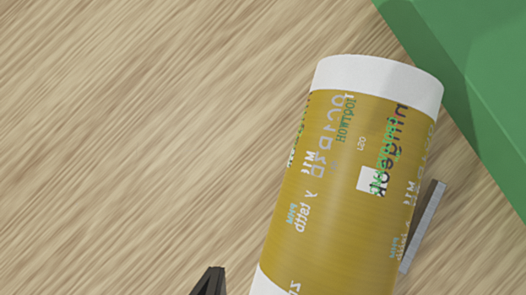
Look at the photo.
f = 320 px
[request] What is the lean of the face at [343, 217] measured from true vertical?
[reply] 85°
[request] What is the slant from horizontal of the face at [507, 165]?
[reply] 90°
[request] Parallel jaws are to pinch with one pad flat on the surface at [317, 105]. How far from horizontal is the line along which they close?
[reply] 35°
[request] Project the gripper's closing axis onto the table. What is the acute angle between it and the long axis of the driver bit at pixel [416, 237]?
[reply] 63°
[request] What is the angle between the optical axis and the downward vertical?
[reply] 7°
